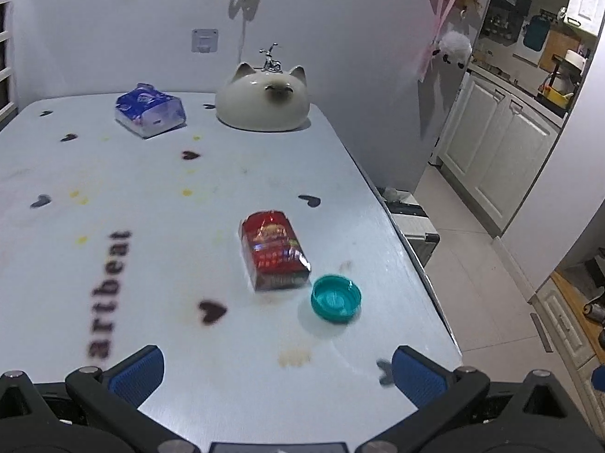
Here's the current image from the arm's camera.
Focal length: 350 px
What's the distance between the crumpled red foil packet at pixel (275, 250) and the teal plastic cap at pixel (336, 299) (cm)? Round it. Reply in plain English.
Going straight from the crumpled red foil packet to the teal plastic cap covers 8 centimeters.
i need the depth for the pale blue counter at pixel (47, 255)
Report lengths in cm. Round it. Reply in plain English.
The picture puts the pale blue counter at a depth of 32 centimeters.
Find the true width of the crumpled red foil packet. Report lengths in cm. Round it. Reply in plain English.
The true width of the crumpled red foil packet is 6 centimeters.
Can you tell how far the teal plastic cap is from the camera (cm)? Round it. Reply in plain English.
The teal plastic cap sits 34 centimeters from the camera.
Camera-to-crumpled red foil packet range (cm)? Round it. Reply in plain English.
The crumpled red foil packet appears at a camera distance of 34 centimeters.
